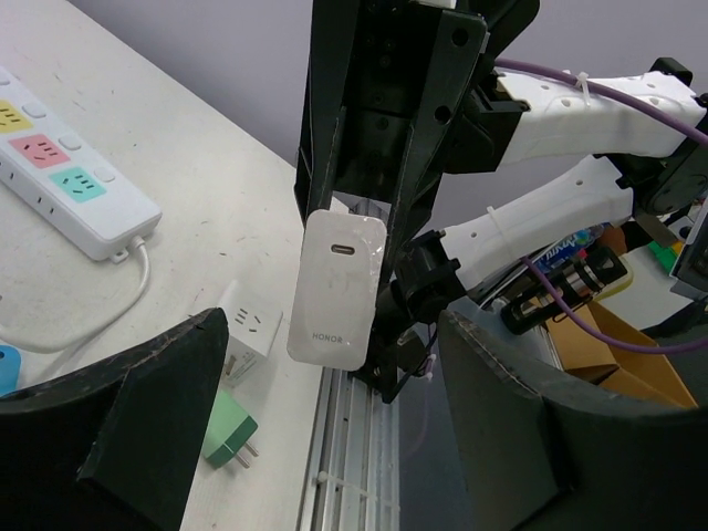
Query: Tell me by how much the surface at x=429, y=198 is farther from the camera than the white charger plug at x=337, y=288.
Result: The camera's distance to the surface at x=429, y=198 is greater than its distance to the white charger plug at x=337, y=288 by 8.4cm.
Query: Does the camera see the surface at x=391, y=217 from a shorter distance than the surface at x=55, y=339?
Result: Yes.
Query: I'm checking: the surface at x=292, y=80 further than 40cm from the camera?
Result: Yes.
Query: Depth estimate for the surface at x=126, y=108, please.
Result: The surface at x=126, y=108 sits 53.0cm from the camera.
Query: Find the real distance, not the image one, between the surface at x=198, y=112 and the white charger plug at x=337, y=288.
Result: The vector from the surface at x=198, y=112 to the white charger plug at x=337, y=288 has a length of 57.0cm.
Query: Is the surface at x=655, y=418 nearer the camera than the surface at x=198, y=112, or is it the reverse?
Result: Out of the surface at x=655, y=418 and the surface at x=198, y=112, closest to the camera is the surface at x=655, y=418.
